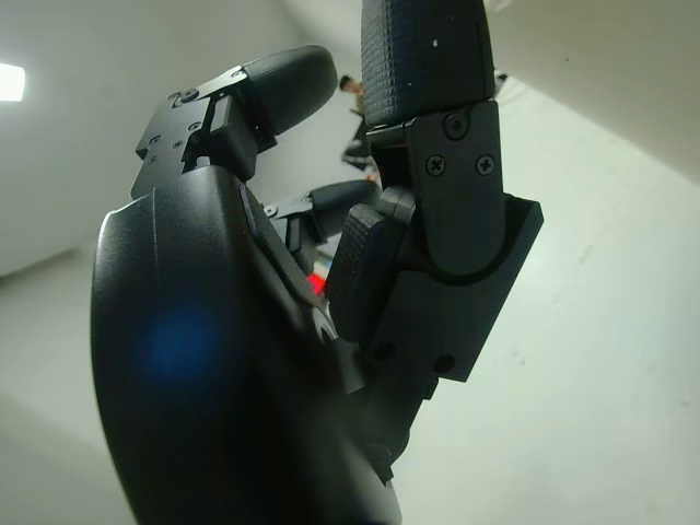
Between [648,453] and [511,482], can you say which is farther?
[511,482]

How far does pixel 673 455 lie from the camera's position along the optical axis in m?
0.11

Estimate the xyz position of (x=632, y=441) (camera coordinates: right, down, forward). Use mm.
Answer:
(116, 74, 126)

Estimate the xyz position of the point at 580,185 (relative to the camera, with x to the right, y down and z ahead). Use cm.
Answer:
(17.1, -4.9, 23.2)

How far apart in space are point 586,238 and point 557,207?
5.4 centimetres

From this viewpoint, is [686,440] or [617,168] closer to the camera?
[686,440]

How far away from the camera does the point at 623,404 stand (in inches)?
5.35

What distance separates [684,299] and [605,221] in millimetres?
75

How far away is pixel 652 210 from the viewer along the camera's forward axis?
0.16 meters

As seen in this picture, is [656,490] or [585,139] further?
[585,139]

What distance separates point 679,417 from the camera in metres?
0.11

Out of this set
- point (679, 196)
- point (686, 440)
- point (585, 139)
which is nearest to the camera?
point (686, 440)

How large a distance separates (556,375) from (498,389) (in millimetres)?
48

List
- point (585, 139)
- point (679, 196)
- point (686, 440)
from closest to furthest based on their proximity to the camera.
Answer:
point (686, 440) < point (679, 196) < point (585, 139)

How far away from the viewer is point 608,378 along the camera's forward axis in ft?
0.48

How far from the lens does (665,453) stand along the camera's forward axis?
0.11 m

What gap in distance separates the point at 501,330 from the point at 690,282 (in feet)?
0.41

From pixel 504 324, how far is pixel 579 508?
0.12 metres

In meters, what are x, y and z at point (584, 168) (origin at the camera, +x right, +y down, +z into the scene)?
(0.178, -0.062, 0.236)

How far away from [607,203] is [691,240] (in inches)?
2.61

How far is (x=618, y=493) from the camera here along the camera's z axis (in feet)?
0.40

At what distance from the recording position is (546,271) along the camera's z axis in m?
0.22

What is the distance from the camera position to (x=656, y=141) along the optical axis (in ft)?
0.35
